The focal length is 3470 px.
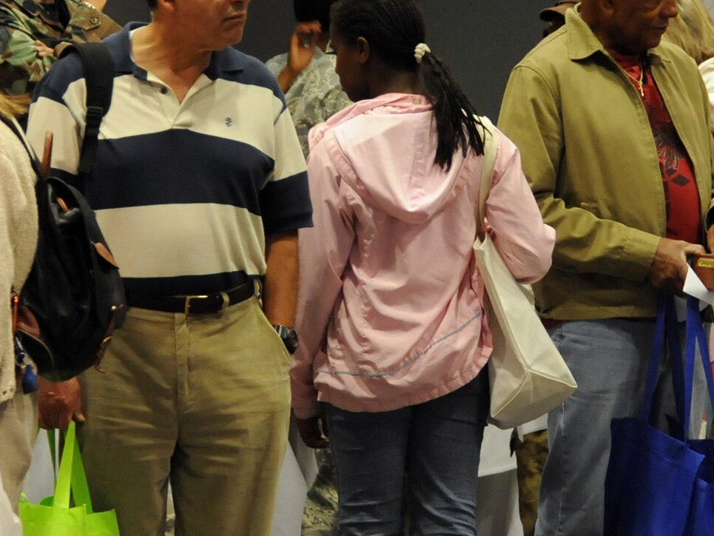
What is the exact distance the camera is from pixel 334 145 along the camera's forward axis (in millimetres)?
6535

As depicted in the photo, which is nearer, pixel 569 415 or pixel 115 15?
pixel 569 415

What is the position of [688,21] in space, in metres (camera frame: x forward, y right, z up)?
(9.40, 0.90, 0.67)

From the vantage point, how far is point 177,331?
5.92m

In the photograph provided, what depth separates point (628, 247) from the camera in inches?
263

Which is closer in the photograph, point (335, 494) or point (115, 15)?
point (335, 494)

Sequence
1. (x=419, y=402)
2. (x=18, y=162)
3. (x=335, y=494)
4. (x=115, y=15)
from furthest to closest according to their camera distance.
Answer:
(x=115, y=15) → (x=335, y=494) → (x=419, y=402) → (x=18, y=162)

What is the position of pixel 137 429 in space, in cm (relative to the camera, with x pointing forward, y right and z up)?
(595, -38, -28)

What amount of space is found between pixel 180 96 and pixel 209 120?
0.07 metres

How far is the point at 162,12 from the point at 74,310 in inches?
30.2

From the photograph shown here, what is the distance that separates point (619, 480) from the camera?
6.83 metres

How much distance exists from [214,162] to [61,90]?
297 mm

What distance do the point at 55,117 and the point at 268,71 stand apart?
61cm

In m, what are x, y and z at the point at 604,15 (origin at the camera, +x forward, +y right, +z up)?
(6.95, 0.49, 0.51)

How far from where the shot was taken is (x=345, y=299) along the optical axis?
657cm

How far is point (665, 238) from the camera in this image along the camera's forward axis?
677cm

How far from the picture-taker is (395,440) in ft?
21.4

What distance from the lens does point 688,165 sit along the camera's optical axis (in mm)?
7049

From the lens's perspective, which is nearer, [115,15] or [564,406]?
[564,406]

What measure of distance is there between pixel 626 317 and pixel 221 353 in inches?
45.3

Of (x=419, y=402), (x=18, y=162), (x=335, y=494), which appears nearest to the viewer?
(x=18, y=162)

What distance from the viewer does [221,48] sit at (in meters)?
6.12

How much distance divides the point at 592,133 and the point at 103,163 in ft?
4.28
